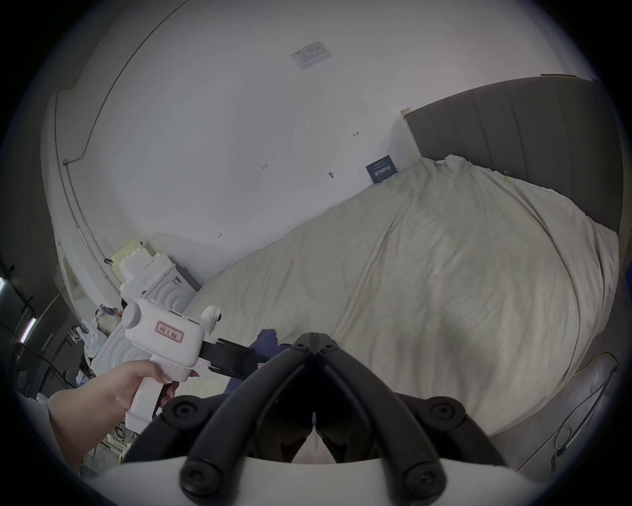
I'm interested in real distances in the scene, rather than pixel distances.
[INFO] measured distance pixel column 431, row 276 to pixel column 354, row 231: 0.37 m
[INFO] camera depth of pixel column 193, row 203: 1.25 m
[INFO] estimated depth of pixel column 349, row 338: 0.34 m
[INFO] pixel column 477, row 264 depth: 0.27 m
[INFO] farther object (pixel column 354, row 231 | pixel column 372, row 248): Pixel column 354, row 231
